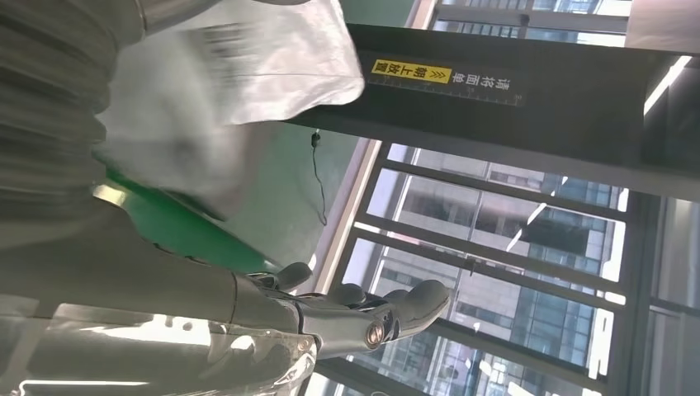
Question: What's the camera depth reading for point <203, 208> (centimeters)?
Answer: 39.5 cm

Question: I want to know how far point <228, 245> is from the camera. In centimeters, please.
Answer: 47.9 cm

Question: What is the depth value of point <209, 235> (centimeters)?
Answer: 44.1 cm

